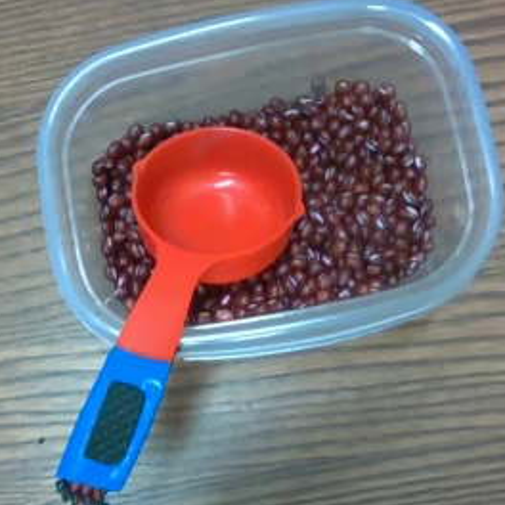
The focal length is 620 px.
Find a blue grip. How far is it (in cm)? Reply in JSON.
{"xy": [108, 440], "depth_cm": 19.4}
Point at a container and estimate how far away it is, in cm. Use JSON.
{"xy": [213, 67], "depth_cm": 23.6}
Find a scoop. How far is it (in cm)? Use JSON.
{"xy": [219, 205], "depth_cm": 26.1}
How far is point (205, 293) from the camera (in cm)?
25.2
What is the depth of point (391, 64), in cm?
23.7
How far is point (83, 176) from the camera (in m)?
0.246
